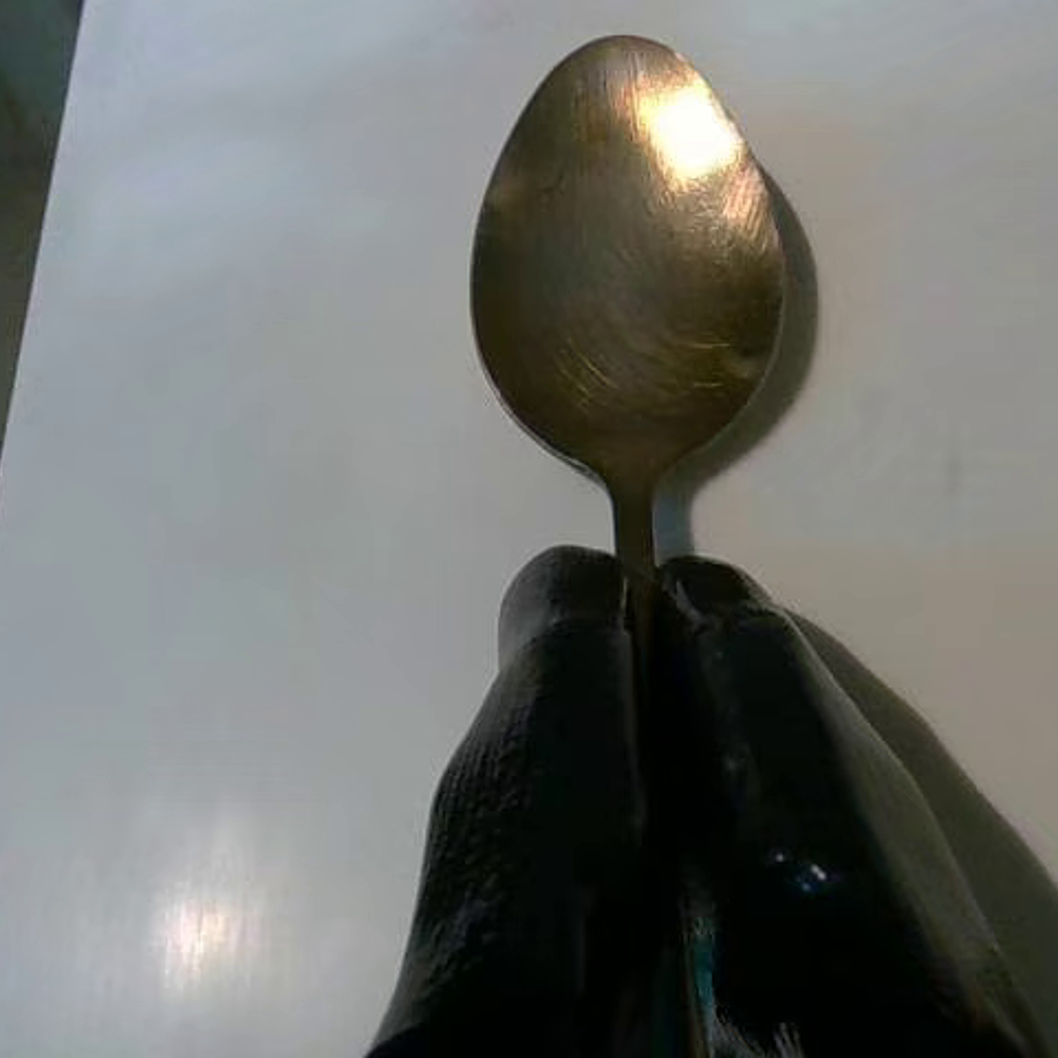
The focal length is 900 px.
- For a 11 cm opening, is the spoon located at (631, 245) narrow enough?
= Yes.
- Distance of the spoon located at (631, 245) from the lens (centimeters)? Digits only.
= 11.8
